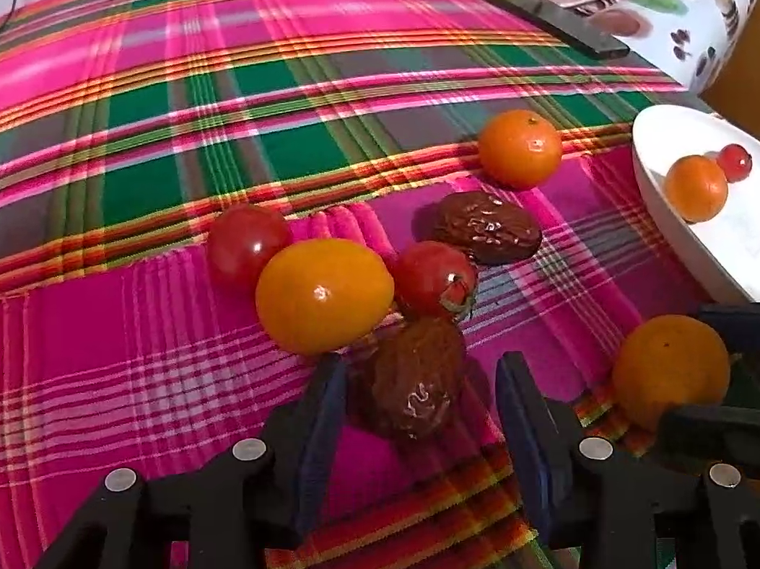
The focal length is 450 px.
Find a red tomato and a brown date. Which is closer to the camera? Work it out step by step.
Red tomato: pixel (246, 235), depth: about 12.9 cm
Brown date: pixel (486, 225), depth: about 15.3 cm
Depths: 12.9 < 15.3
Answer: red tomato
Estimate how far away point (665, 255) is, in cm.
18.8
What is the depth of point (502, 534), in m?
0.103
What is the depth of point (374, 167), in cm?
19.2
